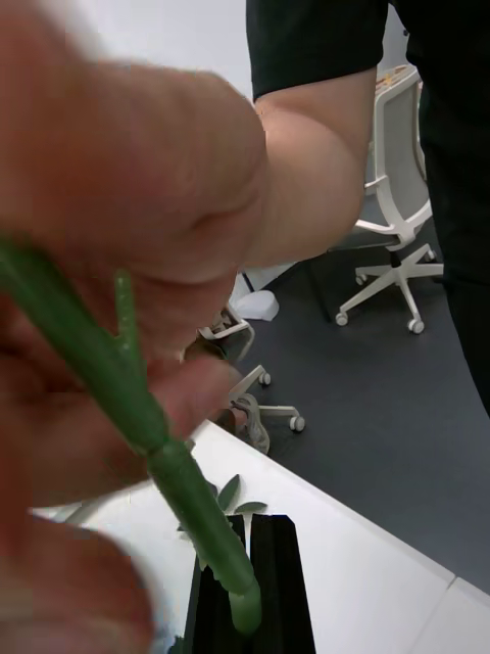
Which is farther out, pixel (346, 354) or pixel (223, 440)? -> Pixel (346, 354).
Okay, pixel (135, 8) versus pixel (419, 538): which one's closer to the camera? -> Pixel (419, 538).
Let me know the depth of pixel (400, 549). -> 0.41 m.
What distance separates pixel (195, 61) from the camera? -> 2.14 m.
